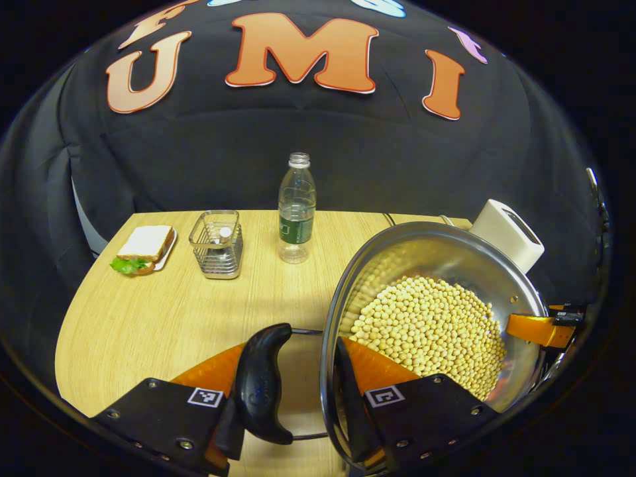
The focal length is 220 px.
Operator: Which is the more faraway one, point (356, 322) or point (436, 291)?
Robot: point (436, 291)
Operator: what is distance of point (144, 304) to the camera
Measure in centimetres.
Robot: 27.8
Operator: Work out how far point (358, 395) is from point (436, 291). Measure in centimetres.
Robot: 17.0
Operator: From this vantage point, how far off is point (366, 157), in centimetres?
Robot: 51.4
